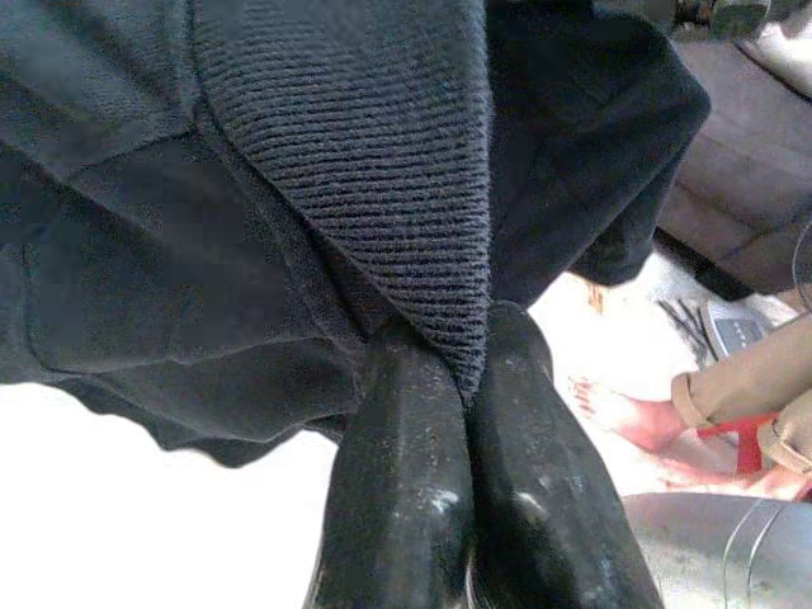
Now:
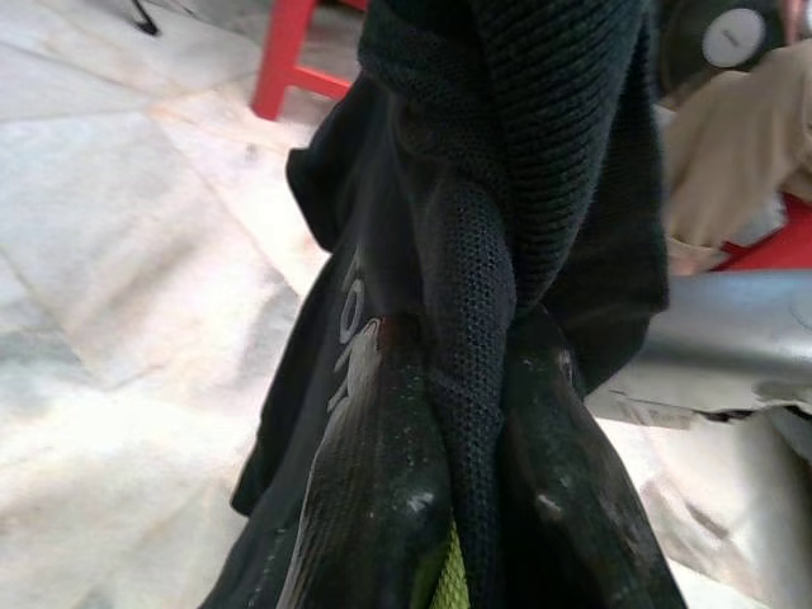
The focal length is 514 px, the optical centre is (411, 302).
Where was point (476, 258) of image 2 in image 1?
moved
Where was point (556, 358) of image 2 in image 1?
on the gripper
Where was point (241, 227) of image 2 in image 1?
hidden
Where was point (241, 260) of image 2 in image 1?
hidden
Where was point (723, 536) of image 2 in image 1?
out of view
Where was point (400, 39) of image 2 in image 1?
moved
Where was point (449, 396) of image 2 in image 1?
on the gripper
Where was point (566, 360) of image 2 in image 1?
on the gripper
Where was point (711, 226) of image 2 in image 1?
out of view
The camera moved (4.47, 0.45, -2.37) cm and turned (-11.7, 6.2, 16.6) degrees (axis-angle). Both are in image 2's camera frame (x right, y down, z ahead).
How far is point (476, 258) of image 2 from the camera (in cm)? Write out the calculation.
Match in image 1: it moved, so can't triangulate
Depth by eye ≈ 6.5 cm
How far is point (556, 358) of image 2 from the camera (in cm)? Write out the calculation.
Match in image 1: it moves with the camera, so can't triangulate
Depth by eye ≈ 7.0 cm
